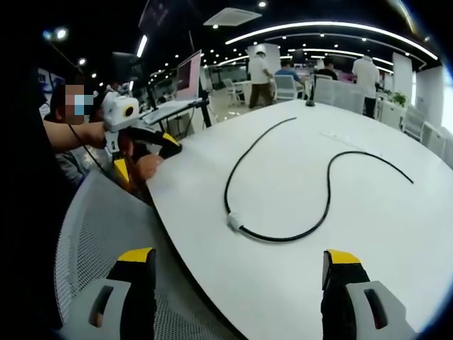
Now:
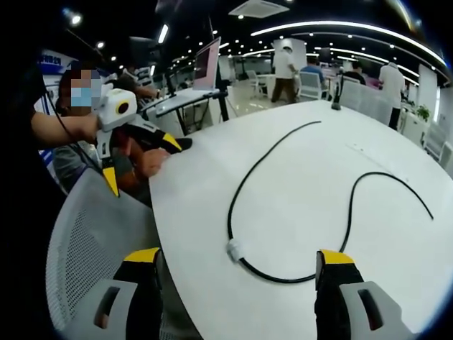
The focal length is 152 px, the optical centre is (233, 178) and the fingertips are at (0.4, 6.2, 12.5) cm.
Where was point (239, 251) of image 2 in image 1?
[238, 221]
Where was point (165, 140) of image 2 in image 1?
[165, 138]
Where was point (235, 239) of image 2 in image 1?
[234, 212]
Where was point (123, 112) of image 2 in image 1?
[129, 115]
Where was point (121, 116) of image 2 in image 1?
[127, 118]
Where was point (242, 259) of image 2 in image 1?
[242, 227]
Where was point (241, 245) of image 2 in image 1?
[240, 215]
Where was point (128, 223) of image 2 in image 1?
[133, 218]
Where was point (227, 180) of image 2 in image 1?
[218, 174]
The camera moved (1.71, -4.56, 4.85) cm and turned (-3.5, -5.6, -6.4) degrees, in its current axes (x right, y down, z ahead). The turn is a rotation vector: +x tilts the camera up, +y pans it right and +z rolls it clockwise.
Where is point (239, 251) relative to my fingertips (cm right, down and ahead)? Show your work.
In image 1: (238, 221)
Lens distortion: too large to triangulate
Depth ≈ 19.8 cm
Right of the camera ≈ 0.8 cm
Down from the camera ≈ 10.4 cm
From the fingertips = (right, down, depth) - fingertips = (0.8, 10.4, 19.8) - (0.4, 6.2, 12.5) = (0.4, 4.2, 7.3) cm
Between the fingers? no
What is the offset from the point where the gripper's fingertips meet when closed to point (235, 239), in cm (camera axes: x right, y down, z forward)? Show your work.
In image 1: (234, 212)
Lens distortion: too large to triangulate
Depth ≈ 21.2 cm
Right of the camera ≈ 0.3 cm
Down from the camera ≈ 9.0 cm
From the fingertips = (right, down, depth) - fingertips = (0.3, 9.0, 21.2) - (0.4, 6.2, 12.5) = (-0.1, 2.8, 8.7) cm
Between the fingers? no
